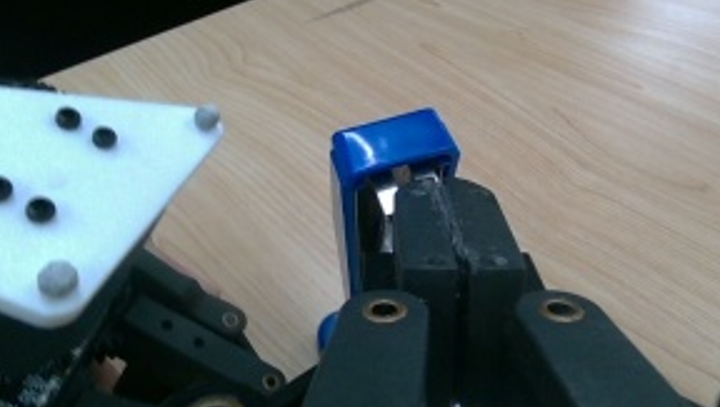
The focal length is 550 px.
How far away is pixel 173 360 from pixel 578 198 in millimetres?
205

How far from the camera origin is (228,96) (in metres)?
0.365

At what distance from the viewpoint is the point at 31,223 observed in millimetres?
88

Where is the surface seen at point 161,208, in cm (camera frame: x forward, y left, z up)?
(10.6, 3.7, -0.1)

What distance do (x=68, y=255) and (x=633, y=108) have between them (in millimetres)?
317

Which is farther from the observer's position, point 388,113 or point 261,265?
point 388,113

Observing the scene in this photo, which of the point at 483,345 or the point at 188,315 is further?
the point at 188,315

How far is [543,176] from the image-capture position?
28.3 centimetres

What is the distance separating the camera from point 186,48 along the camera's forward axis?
0.419 meters

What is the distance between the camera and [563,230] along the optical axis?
255 mm

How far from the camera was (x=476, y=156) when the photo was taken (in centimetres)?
30.0

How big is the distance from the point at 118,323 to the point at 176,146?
2.40 inches

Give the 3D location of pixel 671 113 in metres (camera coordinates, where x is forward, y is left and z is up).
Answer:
(0.309, -0.185, 0.053)

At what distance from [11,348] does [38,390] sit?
2.1 centimetres

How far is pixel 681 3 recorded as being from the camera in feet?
1.322

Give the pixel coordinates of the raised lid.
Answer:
[393,148]

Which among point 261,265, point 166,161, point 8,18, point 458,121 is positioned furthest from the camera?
point 8,18

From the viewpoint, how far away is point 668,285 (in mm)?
227
